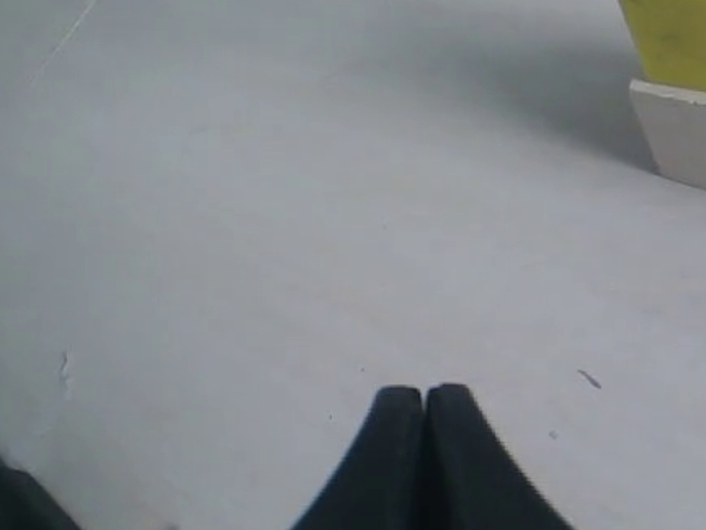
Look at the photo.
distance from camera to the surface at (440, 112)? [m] 0.522 m
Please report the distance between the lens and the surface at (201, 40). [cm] 70.3 cm
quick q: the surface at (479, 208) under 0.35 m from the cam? no
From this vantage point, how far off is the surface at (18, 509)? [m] 0.518 m
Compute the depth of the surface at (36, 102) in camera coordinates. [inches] 31.2 in
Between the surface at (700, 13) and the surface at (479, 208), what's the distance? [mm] 195 mm
